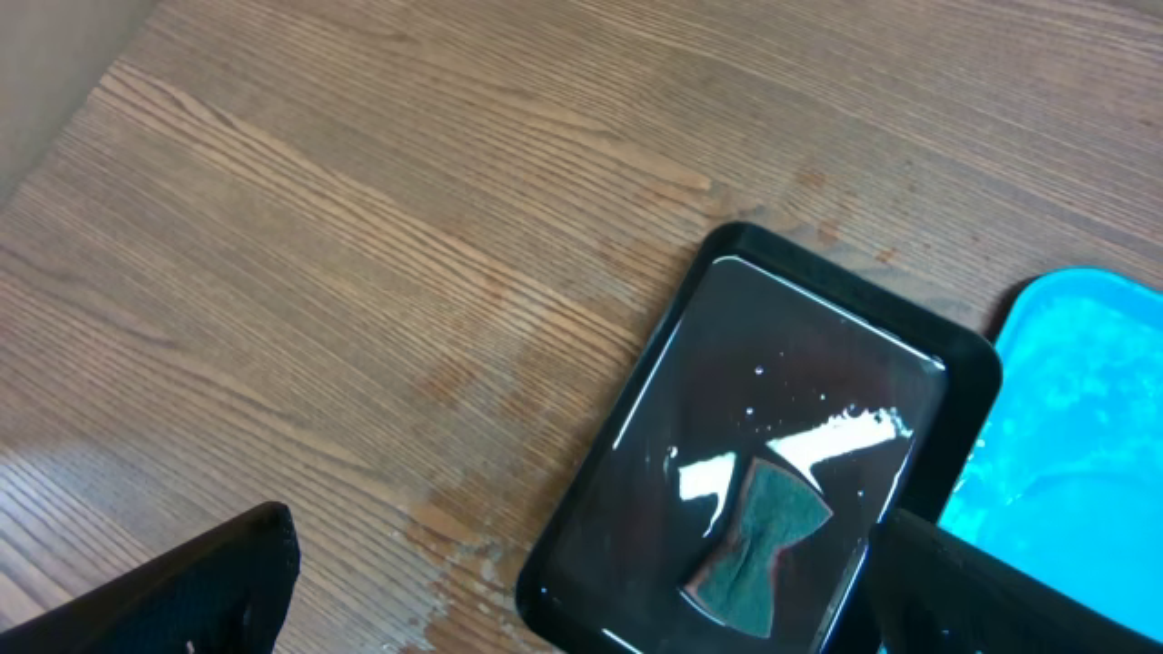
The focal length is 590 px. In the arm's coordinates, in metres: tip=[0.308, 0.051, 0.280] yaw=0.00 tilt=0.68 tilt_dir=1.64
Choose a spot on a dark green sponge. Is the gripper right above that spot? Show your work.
Dark green sponge: at (782, 509)
Going straight down, the gripper lands at: (604, 479)
Offset right in the picture ≈ 0.109 m
Offset up in the picture ≈ -0.017 m
Picture right, in the arm's axes = (cos(yaw), sin(yaw)) = (cos(0.00), sin(0.00)) = (1.000, 0.000)
Picture up, in the arm's axes = (-sin(yaw), cos(yaw)) = (0.000, 1.000)
Move = offset right × picture right + offset up × picture up = 0.109 × (1.000, 0.000) + (-0.017) × (0.000, 1.000) = (0.109, -0.017) m
New position = tip + move = (0.308, 0.051) + (0.109, -0.017) = (0.417, 0.034) m
Length of the move = √(0.109² + (-0.017)²) = 0.110 m
Lined up (within 0.02 m)? 0.110 ≥ 0.02, so no
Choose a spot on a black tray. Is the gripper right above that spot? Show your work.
Black tray: at (591, 609)
Going straight down, the gripper lands at: (604, 479)
Offset right in the picture ≈ -0.008 m
Offset up in the picture ≈ -0.078 m
Picture right, in the arm's axes = (cos(yaw), sin(yaw)) = (cos(0.00), sin(0.00)) = (1.000, 0.000)
Picture up, in the arm's axes = (-sin(yaw), cos(yaw)) = (0.000, 1.000)
Move = offset right × picture right + offset up × picture up = -0.008 × (1.000, 0.000) + (-0.078) × (0.000, 1.000) = (-0.008, -0.078) m
New position = tip + move = (0.308, 0.051) + (-0.008, -0.078) = (0.300, -0.027) m
Length of the move = √((-0.008)² + (-0.078)²) = 0.078 m
Lined up (within 0.02 m)? 0.078 ≥ 0.02, so no
